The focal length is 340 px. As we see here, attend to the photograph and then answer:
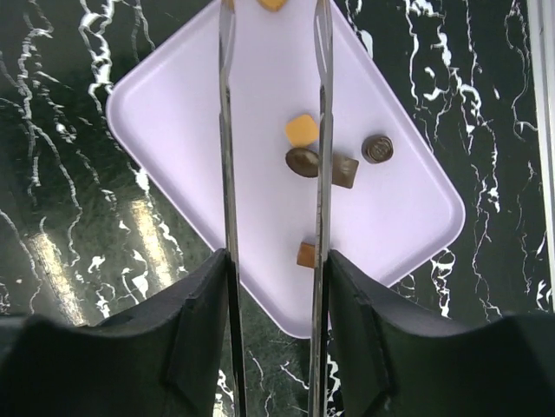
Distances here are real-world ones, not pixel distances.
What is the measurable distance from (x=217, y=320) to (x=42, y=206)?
0.972 feet

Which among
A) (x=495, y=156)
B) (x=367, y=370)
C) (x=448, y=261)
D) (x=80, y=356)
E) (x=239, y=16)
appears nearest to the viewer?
(x=80, y=356)

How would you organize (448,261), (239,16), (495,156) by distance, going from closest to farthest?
1. (239,16)
2. (495,156)
3. (448,261)

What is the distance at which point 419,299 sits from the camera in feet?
1.195

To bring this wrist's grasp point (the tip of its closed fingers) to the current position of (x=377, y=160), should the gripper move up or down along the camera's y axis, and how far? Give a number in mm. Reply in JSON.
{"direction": "up", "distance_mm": 67}

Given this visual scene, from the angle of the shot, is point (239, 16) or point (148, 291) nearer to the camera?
point (239, 16)

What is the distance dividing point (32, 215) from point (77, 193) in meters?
0.051

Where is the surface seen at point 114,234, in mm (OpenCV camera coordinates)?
(-164, 22, 334)

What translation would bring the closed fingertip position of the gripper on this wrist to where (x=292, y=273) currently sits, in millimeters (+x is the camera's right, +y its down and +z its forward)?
(14, 43, 198)

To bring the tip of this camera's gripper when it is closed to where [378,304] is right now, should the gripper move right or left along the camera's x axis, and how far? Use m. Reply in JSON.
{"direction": "right", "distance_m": 0.026}

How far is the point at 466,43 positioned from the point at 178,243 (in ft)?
1.090

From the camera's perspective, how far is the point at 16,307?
0.346 metres

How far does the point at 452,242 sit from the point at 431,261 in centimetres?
2.9

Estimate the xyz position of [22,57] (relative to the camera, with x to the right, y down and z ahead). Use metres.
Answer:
(-0.227, -0.136, 0.296)

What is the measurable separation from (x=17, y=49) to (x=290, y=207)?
0.279 m

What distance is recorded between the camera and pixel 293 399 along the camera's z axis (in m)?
0.385

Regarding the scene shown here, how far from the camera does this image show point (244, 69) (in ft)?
0.994

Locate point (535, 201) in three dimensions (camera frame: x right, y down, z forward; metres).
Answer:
(0.262, -0.010, 0.346)

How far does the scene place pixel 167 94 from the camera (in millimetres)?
305

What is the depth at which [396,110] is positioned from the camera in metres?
0.313

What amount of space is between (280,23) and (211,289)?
267 mm

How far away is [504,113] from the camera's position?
325 millimetres

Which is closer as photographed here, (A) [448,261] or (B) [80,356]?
(B) [80,356]

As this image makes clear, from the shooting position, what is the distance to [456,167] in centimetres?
33.4

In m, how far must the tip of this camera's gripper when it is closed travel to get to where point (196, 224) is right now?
0.192

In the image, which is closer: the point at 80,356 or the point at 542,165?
the point at 80,356

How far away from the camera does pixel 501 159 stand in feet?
1.099
